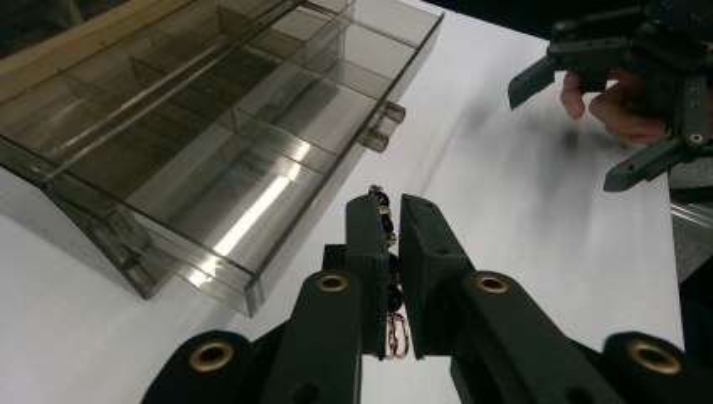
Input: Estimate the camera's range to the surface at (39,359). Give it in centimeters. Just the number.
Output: 18.7
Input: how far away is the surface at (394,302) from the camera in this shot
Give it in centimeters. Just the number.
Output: 9.0
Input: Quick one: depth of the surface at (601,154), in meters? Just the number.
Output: 0.328
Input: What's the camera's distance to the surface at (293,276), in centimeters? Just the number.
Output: 22.8
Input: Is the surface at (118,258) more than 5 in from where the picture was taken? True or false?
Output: true
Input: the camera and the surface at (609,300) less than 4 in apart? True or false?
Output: false
